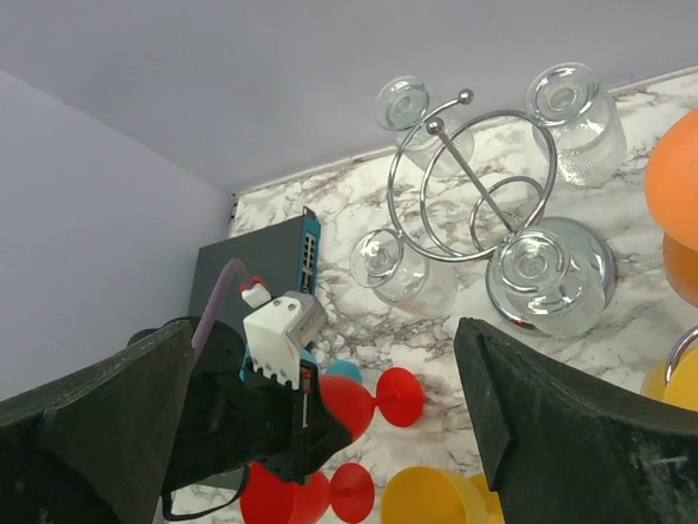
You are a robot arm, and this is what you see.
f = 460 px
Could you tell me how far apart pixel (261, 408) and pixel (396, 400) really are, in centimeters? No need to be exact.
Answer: 27 centimeters
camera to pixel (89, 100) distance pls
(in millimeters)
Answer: 783 millimeters
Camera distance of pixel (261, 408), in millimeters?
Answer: 354 millimeters
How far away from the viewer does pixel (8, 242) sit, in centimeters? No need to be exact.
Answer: 70 centimeters
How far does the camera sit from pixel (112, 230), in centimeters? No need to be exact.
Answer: 83 centimeters
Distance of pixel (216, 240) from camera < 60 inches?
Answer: Yes
